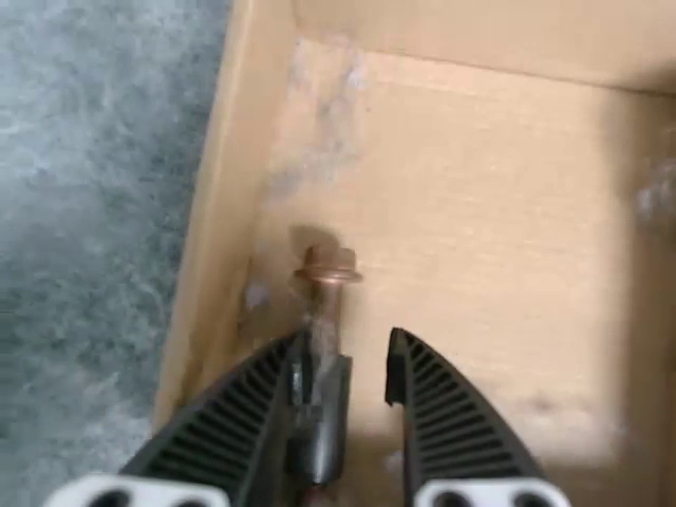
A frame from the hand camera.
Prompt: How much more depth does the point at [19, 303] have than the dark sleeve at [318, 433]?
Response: 3.5 cm

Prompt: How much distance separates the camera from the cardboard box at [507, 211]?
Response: 17.9 cm

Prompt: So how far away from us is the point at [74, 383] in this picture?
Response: 15.6 cm

